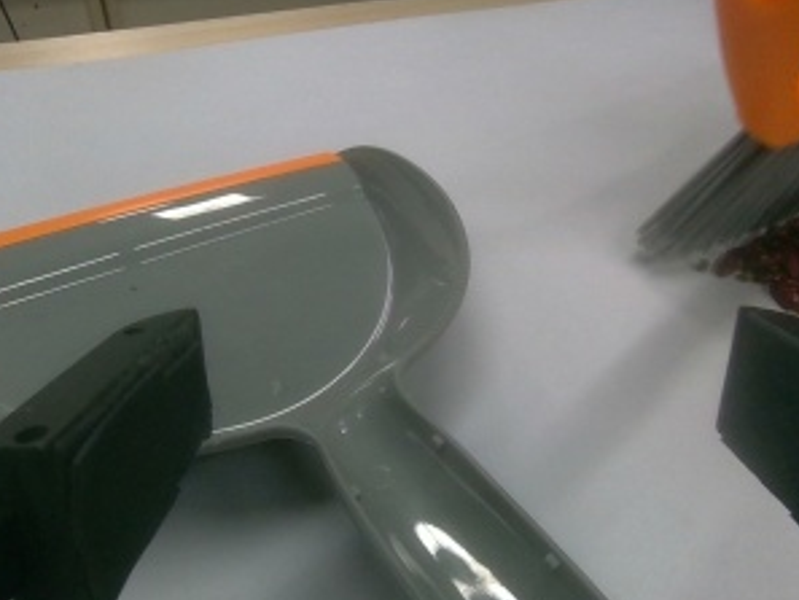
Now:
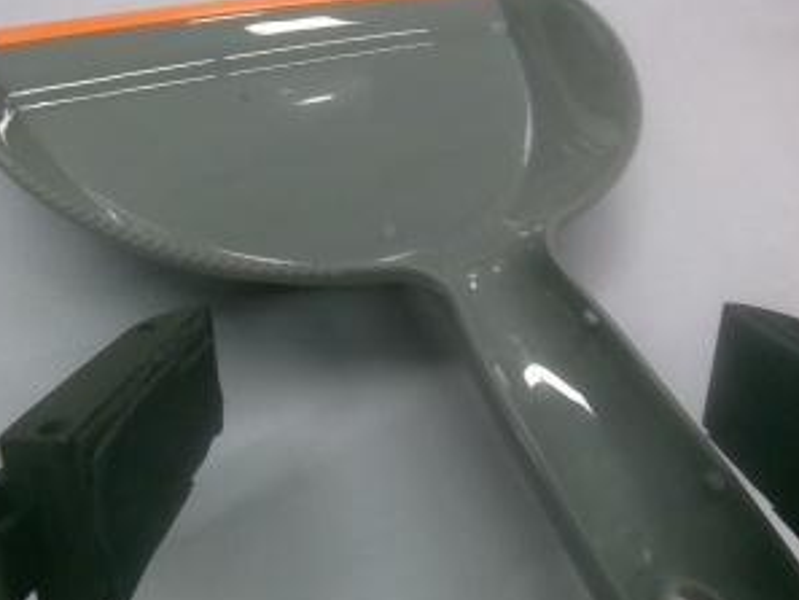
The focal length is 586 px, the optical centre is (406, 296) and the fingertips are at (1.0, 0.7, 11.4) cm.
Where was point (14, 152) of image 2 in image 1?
out of view
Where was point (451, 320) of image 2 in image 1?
[323, 468]
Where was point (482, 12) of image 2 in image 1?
[343, 180]
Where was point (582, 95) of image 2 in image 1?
[430, 240]
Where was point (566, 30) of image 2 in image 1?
[406, 188]
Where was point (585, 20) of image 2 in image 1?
[418, 179]
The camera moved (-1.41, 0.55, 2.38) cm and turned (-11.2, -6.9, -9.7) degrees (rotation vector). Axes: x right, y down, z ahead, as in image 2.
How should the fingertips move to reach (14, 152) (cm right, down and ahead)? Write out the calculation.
Match in image 1: out of view, so can't triangulate
Depth ≈ 15.1 cm
Right of the camera = (x - centre x) · depth / focal length = (14 - 406) · 15.1 / 586 = -10.1 cm
Down from the camera = (y - centre y) · depth / focal length = (152 - 296) · 15.1 / 586 = -3.7 cm
From the fingertips = (right, down, depth) - fingertips = (-10.1, -3.7, 15.1) - (1.0, 0.7, 11.4) = (-11.1, -4.4, 3.7) cm
Would the fingertips close on that exact spot? no
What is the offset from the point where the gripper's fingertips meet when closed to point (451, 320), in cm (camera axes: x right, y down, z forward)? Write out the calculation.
Match in image 1: (323, 468)
Lens distortion: small
Corrected for the turn = (323, 468) rotated by (11.2, 6.9, 9.7) degrees = (379, 338)
Parallax in x = 379 - 451 = -72 px
Pixels from centre = 379 - 406 = -27 px
Depth = (focal length · move right - pixels from centre · move ahead) / parallax = (586 · (-1.41) - (-27) · 2.38) / (-72) = (-826.26 - (-64.26)) / (-72) = -762 / (-72) = 10.6 cm
Right of the camera = (x - centre x) · depth / focal length = (451 - 406) · 10.6 / 586 = 0.8 cm
Down from the camera = (y - centre y) · depth / focal length = (320 - 296) · 10.6 / 586 = 0.4 cm
From the fingertips = (right, down, depth) - fingertips = (0.8, 0.4, 10.6) - (1.0, 0.7, 11.4) = (-0.2, -0.3, -0.8) cm
Would the fingertips close on that exact spot? yes
